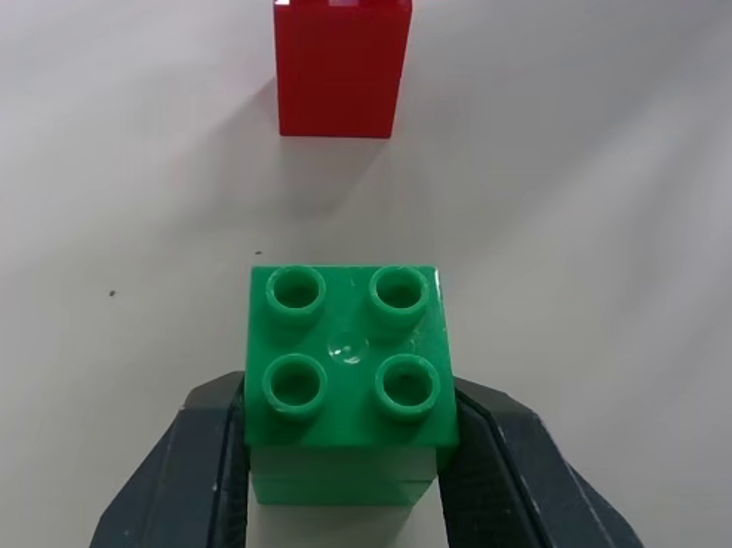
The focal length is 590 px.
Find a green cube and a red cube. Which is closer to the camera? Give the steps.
Green cube: pixel (351, 425), depth ≈ 8.3 cm
Red cube: pixel (338, 48), depth ≈ 14.4 cm
Compare the depths: 8.3 < 14.4
Closer: green cube
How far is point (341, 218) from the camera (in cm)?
15.2
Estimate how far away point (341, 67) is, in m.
0.149
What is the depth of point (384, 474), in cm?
9.6
